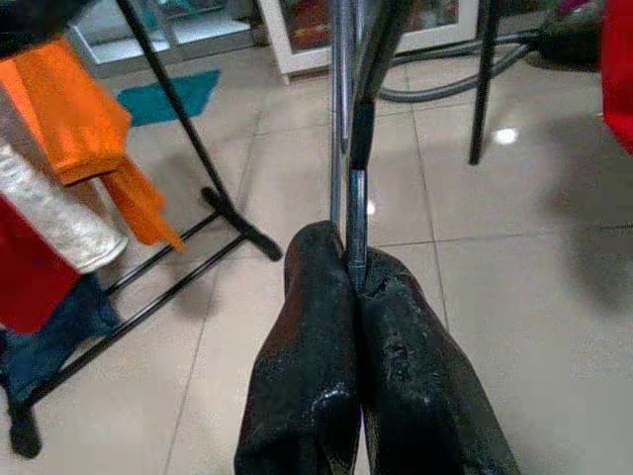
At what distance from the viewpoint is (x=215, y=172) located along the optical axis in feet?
3.195

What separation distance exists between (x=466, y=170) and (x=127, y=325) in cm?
93.3

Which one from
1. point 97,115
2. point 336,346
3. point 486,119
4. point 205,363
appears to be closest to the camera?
point 336,346

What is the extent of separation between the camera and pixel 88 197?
620mm

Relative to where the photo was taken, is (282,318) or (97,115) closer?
(282,318)

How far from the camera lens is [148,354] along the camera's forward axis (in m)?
0.916

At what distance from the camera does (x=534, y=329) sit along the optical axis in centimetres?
75.5

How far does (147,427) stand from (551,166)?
3.566ft

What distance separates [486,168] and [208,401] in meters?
0.854

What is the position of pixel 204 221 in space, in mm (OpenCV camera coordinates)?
(-316, -35, 1138)

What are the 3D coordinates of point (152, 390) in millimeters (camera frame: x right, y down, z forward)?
(-350, 338, 859)

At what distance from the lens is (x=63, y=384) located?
0.923 m

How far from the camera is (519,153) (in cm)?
101.8

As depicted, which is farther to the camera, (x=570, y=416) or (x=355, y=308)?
(x=570, y=416)

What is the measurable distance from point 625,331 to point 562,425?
0.717 feet

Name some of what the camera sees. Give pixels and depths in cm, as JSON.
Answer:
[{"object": "black rack leg", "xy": [203, 151], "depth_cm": 93.0}]

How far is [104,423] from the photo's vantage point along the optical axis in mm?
838

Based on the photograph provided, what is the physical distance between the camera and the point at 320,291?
0.230ft
